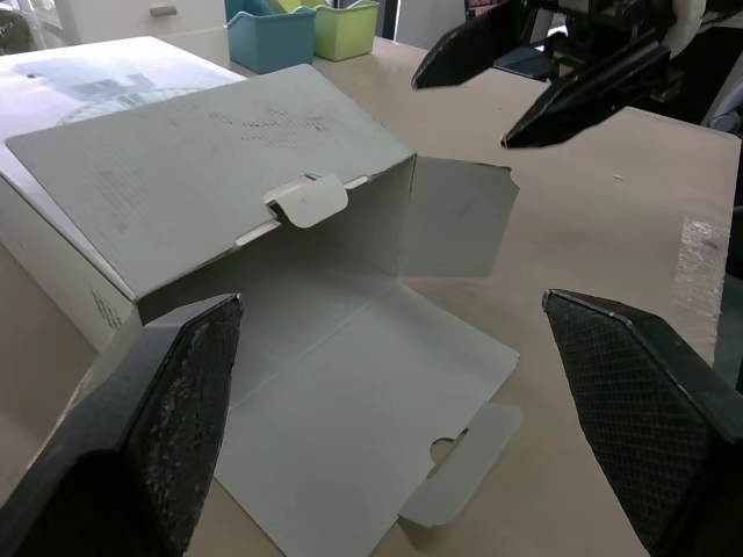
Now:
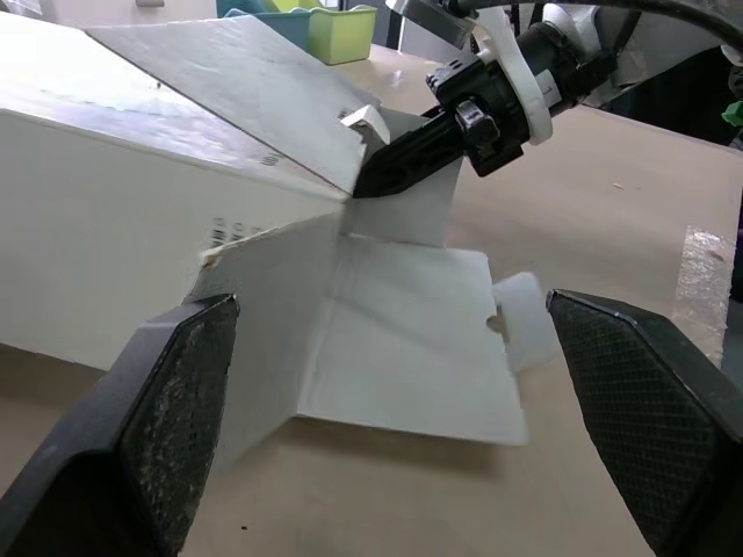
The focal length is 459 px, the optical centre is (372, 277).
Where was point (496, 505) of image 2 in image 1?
[526, 477]
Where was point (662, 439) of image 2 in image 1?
on the gripper
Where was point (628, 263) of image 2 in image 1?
[630, 255]
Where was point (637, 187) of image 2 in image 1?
[637, 177]
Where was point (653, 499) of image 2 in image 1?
on the gripper
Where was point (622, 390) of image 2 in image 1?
on the gripper
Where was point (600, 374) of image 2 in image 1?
on the gripper
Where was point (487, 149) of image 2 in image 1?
moved
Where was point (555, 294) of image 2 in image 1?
on the gripper
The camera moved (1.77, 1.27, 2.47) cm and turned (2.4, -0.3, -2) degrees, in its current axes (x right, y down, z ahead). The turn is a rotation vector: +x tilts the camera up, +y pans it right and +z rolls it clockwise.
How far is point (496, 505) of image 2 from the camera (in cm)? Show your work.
Match in image 1: (526, 477)
Lens distortion: small
Corrected for the turn = (526, 477) rotated by (-2.4, 0.3, 2) degrees = (524, 506)
Shift in x = 524 − 496 = 28 px
Pixels from centre = 524 − 372 = 152 px
Depth = (focal length × move right − pixels from centre × move ahead) / shift = (459 × 1.77 − 152 × 2.47) / 28 = (812.43 − 375.44) / 28 = 436.99 / 28 = 15.6 cm
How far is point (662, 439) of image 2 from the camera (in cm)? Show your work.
Match in image 1: it moves with the camera, so can't triangulate
Depth ≈ 6.5 cm
